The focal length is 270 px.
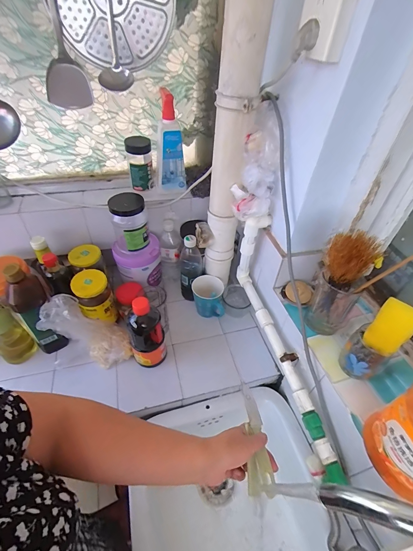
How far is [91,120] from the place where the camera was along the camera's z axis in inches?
26.35

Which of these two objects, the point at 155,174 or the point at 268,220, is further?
the point at 155,174

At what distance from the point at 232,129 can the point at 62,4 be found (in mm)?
416

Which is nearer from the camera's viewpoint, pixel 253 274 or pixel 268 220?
pixel 268 220

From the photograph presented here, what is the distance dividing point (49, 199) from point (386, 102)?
767mm

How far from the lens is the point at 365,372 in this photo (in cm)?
48.6

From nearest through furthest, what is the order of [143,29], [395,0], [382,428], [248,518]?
[395,0], [382,428], [143,29], [248,518]

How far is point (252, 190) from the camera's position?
59.8 centimetres

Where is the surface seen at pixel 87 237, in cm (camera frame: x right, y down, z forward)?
(-36.3, -11.6, 83.2)

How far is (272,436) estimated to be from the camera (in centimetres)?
68.5

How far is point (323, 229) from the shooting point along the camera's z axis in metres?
0.576

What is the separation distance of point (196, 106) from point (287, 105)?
0.281m

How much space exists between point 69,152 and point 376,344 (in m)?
0.816

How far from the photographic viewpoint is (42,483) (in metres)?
0.261

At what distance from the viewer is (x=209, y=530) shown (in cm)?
65.6

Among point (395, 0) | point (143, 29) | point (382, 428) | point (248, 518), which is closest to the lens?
point (395, 0)

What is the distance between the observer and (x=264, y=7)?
414mm

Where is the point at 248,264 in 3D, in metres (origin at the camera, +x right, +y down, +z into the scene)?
(0.112, -0.030, 0.737)

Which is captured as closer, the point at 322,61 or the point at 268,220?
the point at 322,61

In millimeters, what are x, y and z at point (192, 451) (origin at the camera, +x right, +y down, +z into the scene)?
(-20, 239, 370)

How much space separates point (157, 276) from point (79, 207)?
27.4 centimetres

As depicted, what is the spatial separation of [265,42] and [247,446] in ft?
2.099

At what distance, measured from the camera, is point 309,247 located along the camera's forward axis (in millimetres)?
608
